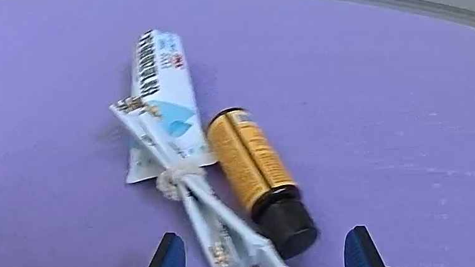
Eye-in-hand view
The camera's distance to the amber bottle at <259, 177> comes out to 15.1 cm.
To fit around the amber bottle at <259, 177>, the fingers should spread 2.4 cm.
Straight-line distance, the amber bottle at <259, 177> to the knotted white sachet at <184, 164>: 3.7 cm.
